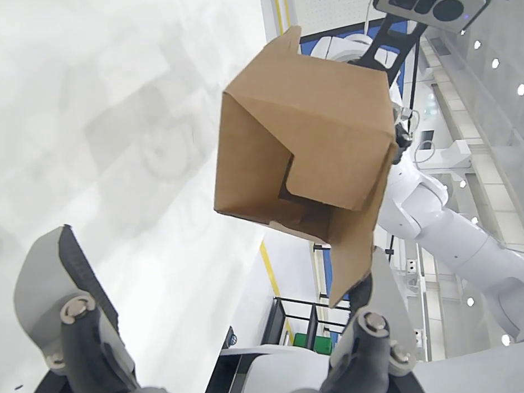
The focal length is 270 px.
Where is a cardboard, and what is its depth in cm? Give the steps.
Position in the image: (307, 146)
Edges: (218, 145), (385, 182)
Span in the image = √((385 - 218)² + (182 - 145)²) = 171 px
True span ≈ 8.6 cm
Depth = focal length × true span / span in the image = 270 × 8.6 / 171 = 13.6 cm
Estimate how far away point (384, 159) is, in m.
0.118
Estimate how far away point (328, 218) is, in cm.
17.5
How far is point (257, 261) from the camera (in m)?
2.228
